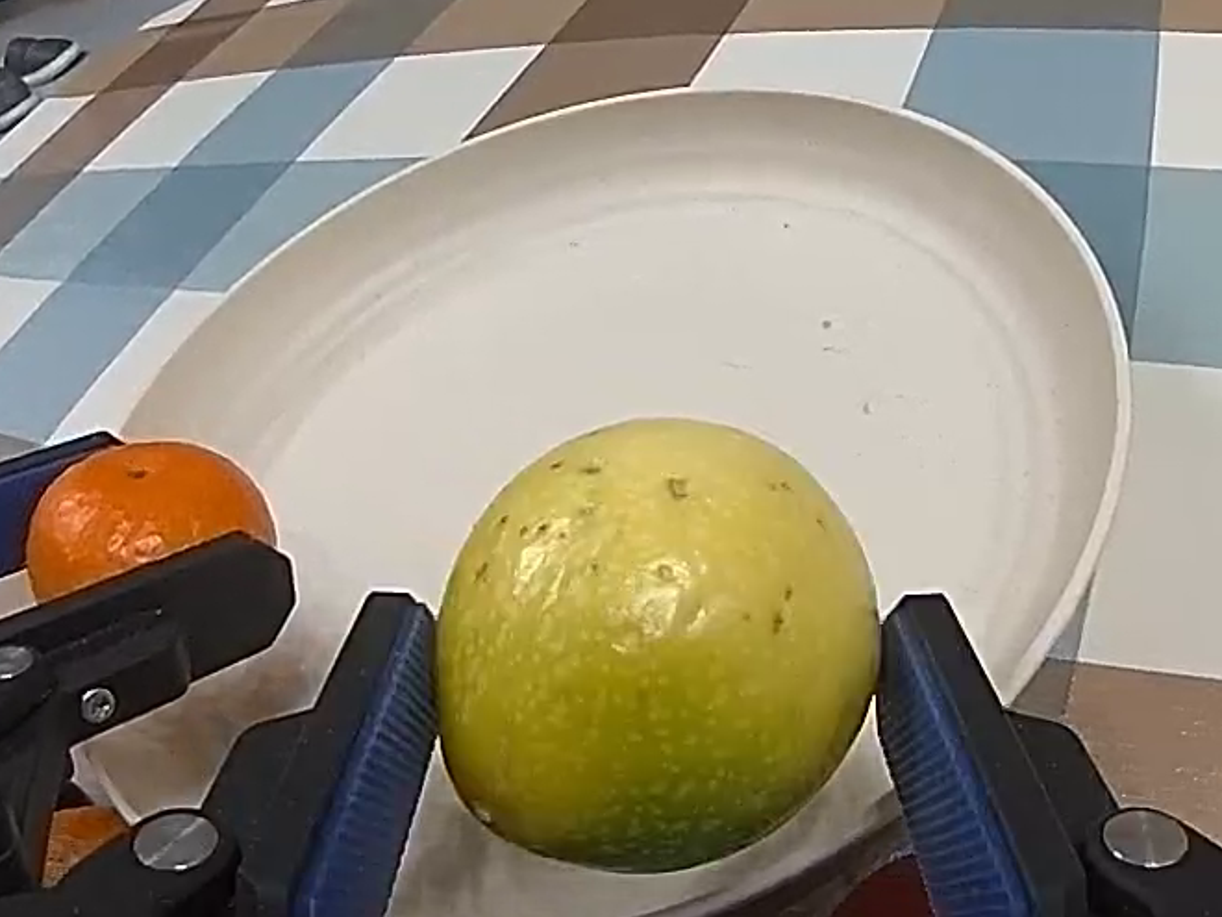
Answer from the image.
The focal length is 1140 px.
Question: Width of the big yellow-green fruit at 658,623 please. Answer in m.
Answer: approximately 0.044 m

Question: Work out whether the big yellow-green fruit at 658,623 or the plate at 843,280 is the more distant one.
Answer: the plate

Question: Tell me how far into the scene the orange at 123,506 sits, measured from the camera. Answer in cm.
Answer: approximately 16.0 cm

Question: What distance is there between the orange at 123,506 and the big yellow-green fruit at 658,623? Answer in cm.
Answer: approximately 10.1 cm

